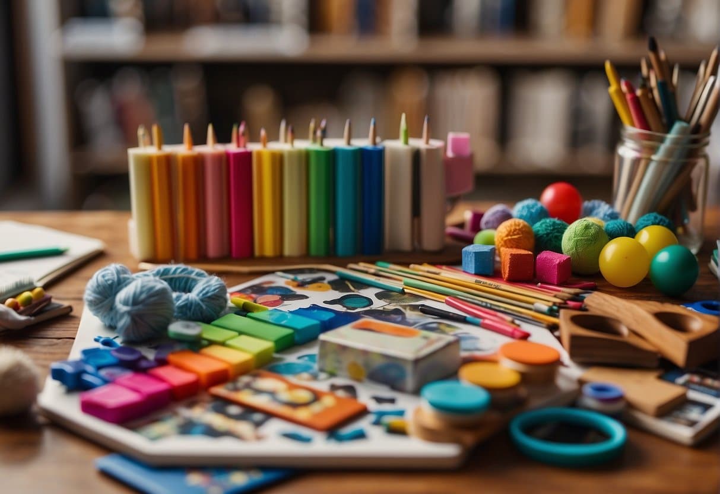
I'm curious how long the teal plastic ring @ column 568, row 449 is. Give it in cm. A rough figure will do.
Answer: Roughly 7cm.
check: width of the glass jar @ column 663, row 179 < 18cm? Reply YES or NO.
Answer: YES.
How far is the pink eraser block @ column 113, row 403 to the teal plastic ring @ column 568, row 449 in cm? A rough figure will do.
Answer: They're about 28cm apart.
